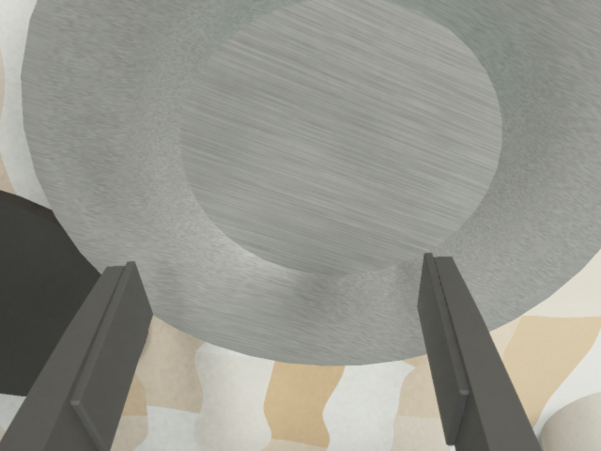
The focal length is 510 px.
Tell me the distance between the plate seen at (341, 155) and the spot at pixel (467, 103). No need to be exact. Close to 0.03 m.
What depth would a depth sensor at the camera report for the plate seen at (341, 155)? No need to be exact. 0.13 m from the camera.
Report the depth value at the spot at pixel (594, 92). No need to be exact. 0.11 m or so.
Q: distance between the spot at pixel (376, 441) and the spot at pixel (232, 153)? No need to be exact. I get 0.16 m.
